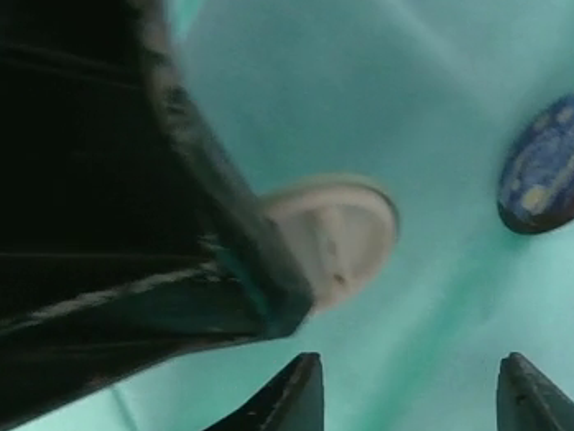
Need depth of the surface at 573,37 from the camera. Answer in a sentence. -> Seen from the camera, the surface at 573,37 lies at a depth of 19.1 centimeters.
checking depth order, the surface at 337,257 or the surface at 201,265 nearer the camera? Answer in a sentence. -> Comparing how far the surface at 337,257 and the surface at 201,265 are from the camera, the nearer is the surface at 201,265.
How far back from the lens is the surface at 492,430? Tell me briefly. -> The surface at 492,430 sits 17.9 centimeters from the camera.
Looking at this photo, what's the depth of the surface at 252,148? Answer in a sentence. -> Relative to the camera, the surface at 252,148 sits at a depth of 19.9 centimeters.
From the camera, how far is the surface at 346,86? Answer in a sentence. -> The estimated depth of the surface at 346,86 from the camera is 19.8 centimeters.
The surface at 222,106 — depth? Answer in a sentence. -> From where the picture was taken, the surface at 222,106 is about 20.1 centimeters away.
